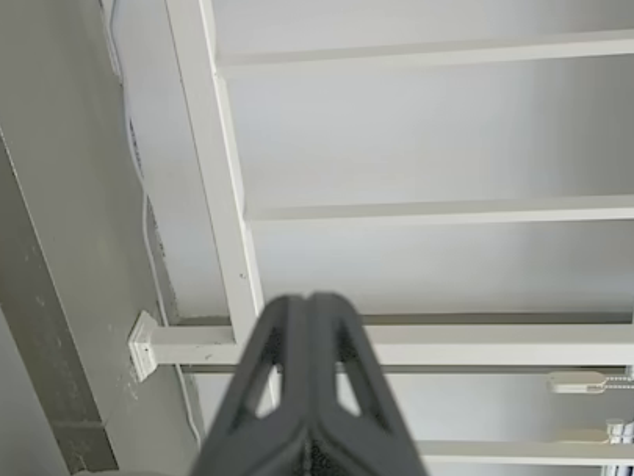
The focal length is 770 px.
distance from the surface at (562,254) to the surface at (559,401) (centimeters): 23.5
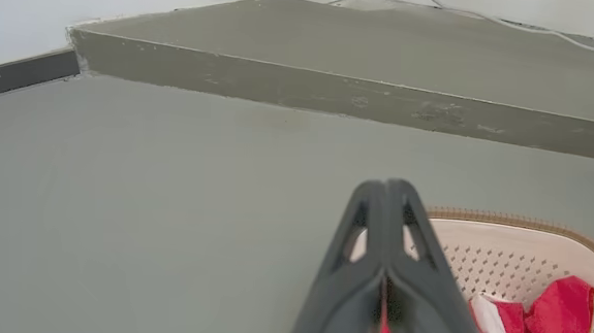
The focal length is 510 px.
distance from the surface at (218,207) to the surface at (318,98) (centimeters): 25.5
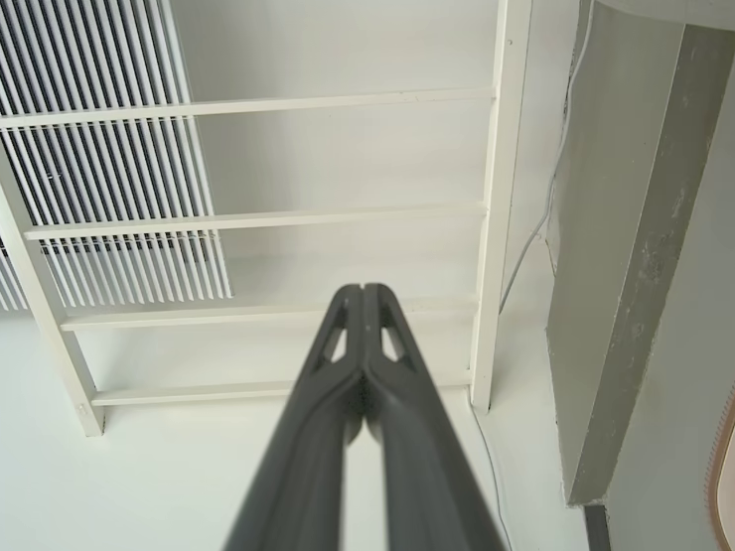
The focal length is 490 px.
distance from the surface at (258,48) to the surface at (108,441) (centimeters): 88.2
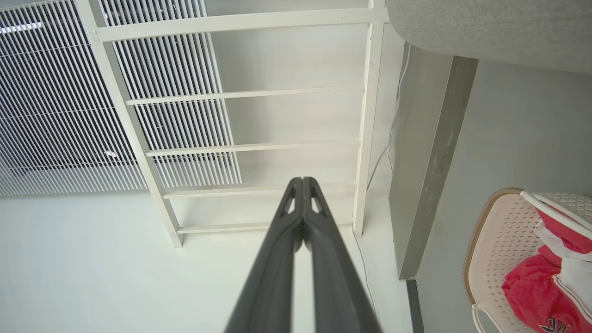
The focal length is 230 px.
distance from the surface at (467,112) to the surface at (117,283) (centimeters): 152.3
